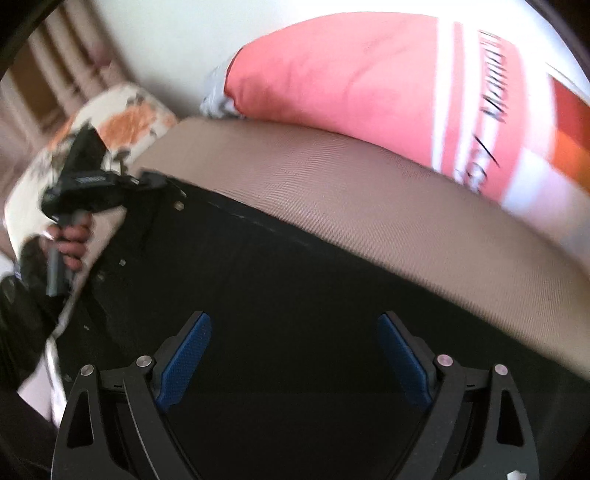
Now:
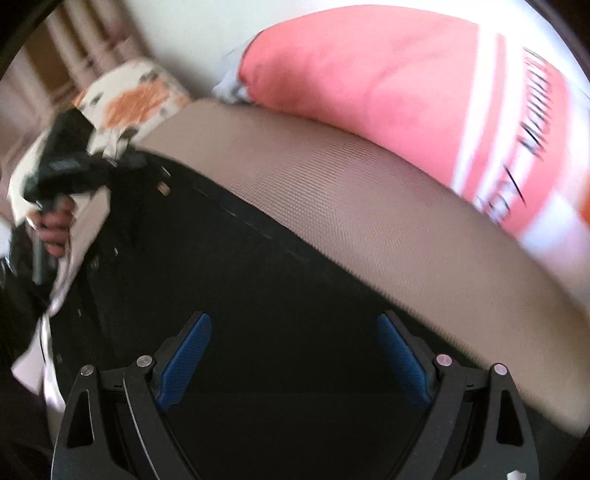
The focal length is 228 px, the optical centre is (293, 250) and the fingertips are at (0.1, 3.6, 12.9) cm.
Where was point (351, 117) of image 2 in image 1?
[332, 117]
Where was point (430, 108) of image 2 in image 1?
[402, 98]
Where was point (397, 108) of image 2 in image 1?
[373, 102]
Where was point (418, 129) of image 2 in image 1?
[394, 118]
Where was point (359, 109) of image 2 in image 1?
[339, 108]
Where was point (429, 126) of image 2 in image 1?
[403, 113]
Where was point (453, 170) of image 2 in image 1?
[430, 150]
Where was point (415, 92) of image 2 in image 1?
[387, 86]
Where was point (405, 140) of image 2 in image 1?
[384, 130]
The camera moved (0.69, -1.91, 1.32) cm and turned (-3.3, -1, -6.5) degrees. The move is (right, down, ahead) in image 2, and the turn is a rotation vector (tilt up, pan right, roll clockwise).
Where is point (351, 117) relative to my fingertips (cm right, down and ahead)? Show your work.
In image 1: (332, 117)
Lens distortion: large, but it has little effect on this depth
Corrected for the turn = (332, 117) rotated by (3.3, 1, 6.5) degrees = (354, 104)
Parallax in y = 104 - 117 = -13 px
Pixels from centre = 104 - 250 = -146 px
Depth = (focal length * move down - pixels from centre * move ahead) / parallax = (228 * (-1.91) - (-146) * 1.32) / (-13) = (-435.48 - (-192.72)) / (-13) = -242.76 / (-13) = 18.7 cm
Right of the camera ~ 5.5 cm
Down from the camera ~ -12.8 cm
Offset = (right, down, depth) - fingertips = (5.5, -12.8, 18.7) - (0.1, 3.6, 12.9) = (5.4, -16.4, 5.8) cm
Would closing now pinch that exact spot? no
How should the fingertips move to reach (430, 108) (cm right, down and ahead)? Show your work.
In image 1: (402, 98)
Lens distortion: too large to triangulate
Depth ~ 11.7 cm
Right of the camera ~ 9.8 cm
Down from the camera ~ -10.1 cm
Offset = (right, down, depth) - fingertips = (9.8, -10.1, 11.7) - (0.1, 3.6, 12.9) = (9.7, -13.7, -1.2) cm
Would closing now pinch that exact spot? no
